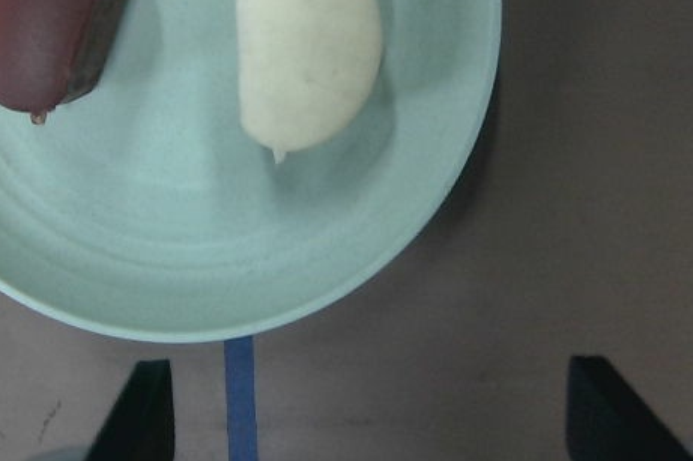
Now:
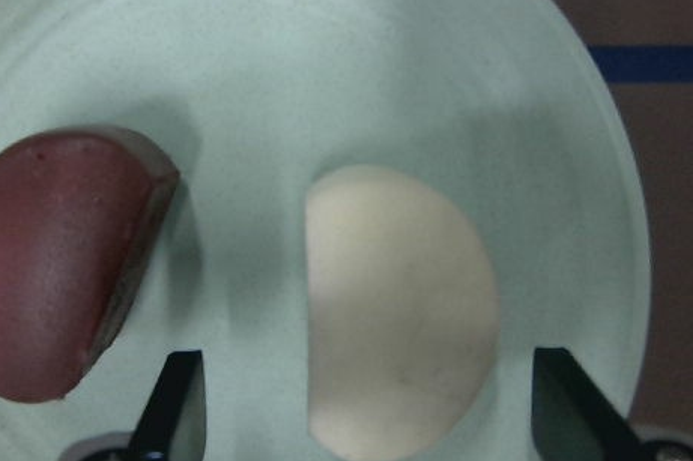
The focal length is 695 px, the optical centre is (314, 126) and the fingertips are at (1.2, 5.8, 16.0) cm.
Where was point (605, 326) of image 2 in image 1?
[471, 57]
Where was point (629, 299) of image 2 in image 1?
[486, 32]
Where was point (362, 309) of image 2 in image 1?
[277, 28]
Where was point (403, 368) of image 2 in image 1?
[308, 71]
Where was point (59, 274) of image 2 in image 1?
[45, 7]
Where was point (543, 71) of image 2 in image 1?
out of view
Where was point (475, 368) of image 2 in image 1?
[363, 72]
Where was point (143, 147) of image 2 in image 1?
out of view
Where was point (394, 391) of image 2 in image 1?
[302, 88]
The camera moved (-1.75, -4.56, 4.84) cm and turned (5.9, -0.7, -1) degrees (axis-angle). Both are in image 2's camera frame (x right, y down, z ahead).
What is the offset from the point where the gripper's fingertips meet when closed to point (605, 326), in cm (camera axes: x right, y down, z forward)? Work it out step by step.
Match in image 1: (471, 57)
Lens distortion: small
Without the rotation = (471, 57) rotated by (-5.9, 0.7, 1) degrees = (480, 132)
Disparity in y = 132 − 326 = -194 px
Pixels from centre = 132 − 126 = 6 px
Depth = (focal length × move down − pixels from centre × move ahead) / disparity = (695 × (-4.56) − 6 × 4.84) / (-194) = (-3169.2 − 29.04) / (-194) = -3198.24 / (-194) = 16.5 cm
Right of the camera = (x − centre x) × depth / focal length = (605 − 314) × 16.5 / 695 = 6.9 cm
Down from the camera = (y − centre y) × depth / focal length = (326 − 126) × 16.5 / 695 = 4.7 cm
Offset = (right, down, depth) − fingertips = (6.9, 4.7, 16.5) − (1.2, 5.8, 16.0) = (5.7, -1.1, 0.5) cm
If I closed now, would that point be between the fingertips? no
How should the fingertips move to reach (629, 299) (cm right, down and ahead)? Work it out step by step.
Match in image 1: (486, 32)
Lens distortion: small
Without the rotation = (486, 32) rotated by (-5.9, 0.7, 1) degrees = (495, 107)
Disparity in y = 107 − 299 = -192 px
Pixels from centre = 107 − 126 = -19 px
Depth = (focal length × move down − pixels from centre × move ahead) / disparity = (695 × (-4.56) − (-19) × 4.84) / (-192) = (-3169.2 − (-91.96)) / (-192) = -3077.24 / (-192) = 16.0 cm
Right of the camera = (x − centre x) × depth / focal length = (629 − 314) × 16.0 / 695 = 7.3 cm
Down from the camera = (y − centre y) × depth / focal length = (299 − 126) × 16.0 / 695 = 4.0 cm
Offset = (right, down, depth) − fingertips = (7.3, 4.0, 16.0) − (1.2, 5.8, 16.0) = (6.1, -1.8, 0.0) cm
If I closed now, would that point be between the fingertips? no
